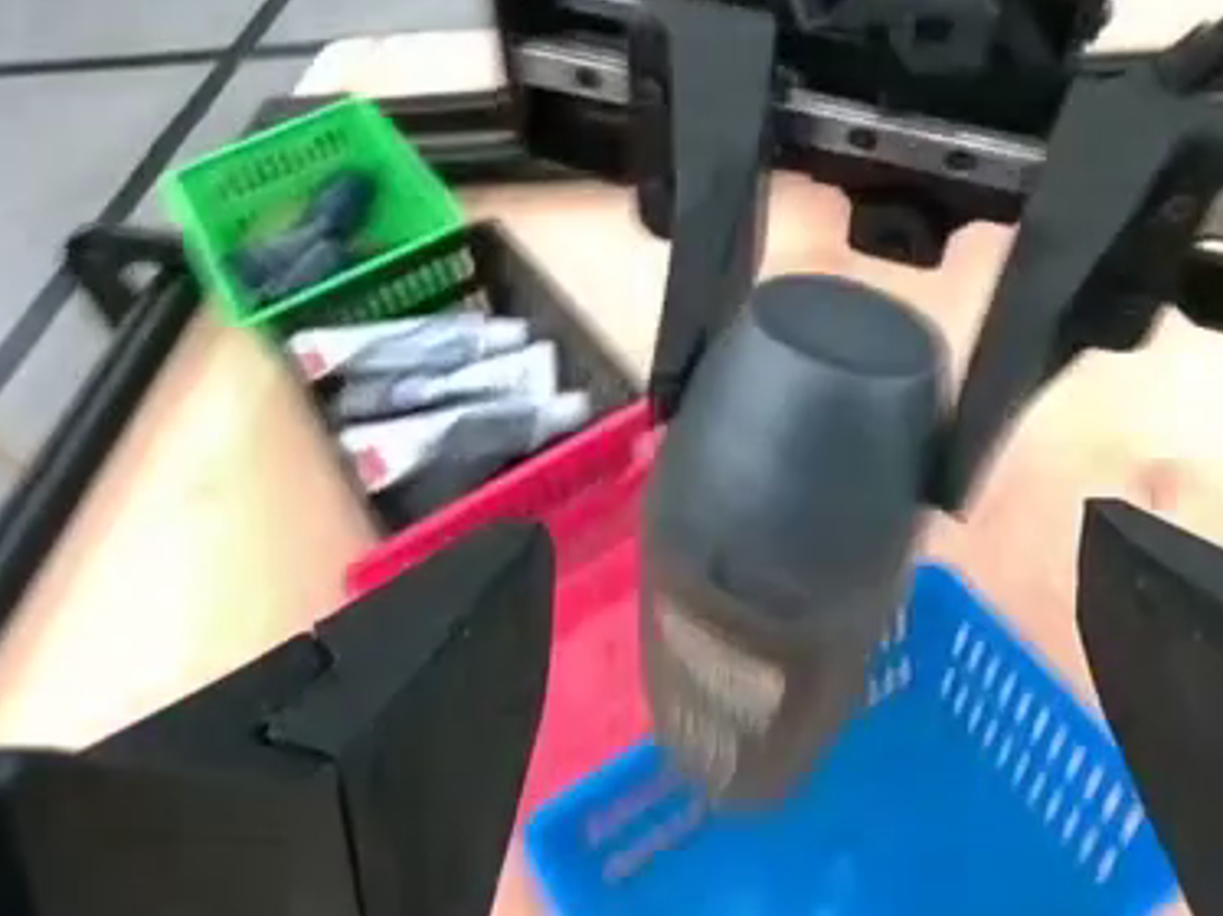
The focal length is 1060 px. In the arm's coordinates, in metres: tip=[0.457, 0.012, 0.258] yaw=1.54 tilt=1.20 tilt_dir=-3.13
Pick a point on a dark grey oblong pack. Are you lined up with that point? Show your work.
Dark grey oblong pack: at (786, 521)
Going straight down, the gripper lands: below the image
Gap right in the image: about -0.004 m
Gap up in the image: about 0.022 m
Image right, in the arm's axes = (cos(yaw), sin(yaw)) = (cos(1.54), sin(1.54)) = (0.031, 1.000)
Image up, in the arm's axes = (-sin(yaw), cos(yaw)) = (-1.000, 0.031)
Move = gap right * image right + gap up * image up = -0.004 * (0.031, 1.000) + 0.022 * (-1.000, 0.031) = (-0.022, -0.003) m
Target = tip + move = (0.457, 0.012) + (-0.022, -0.003) = (0.435, 0.009) m
Distance to move = sqrt((-0.022)^2 + (-0.003)^2) = 0.022 m
Lined up (within 0.02 m)? 0.022 >= 0.02, so no
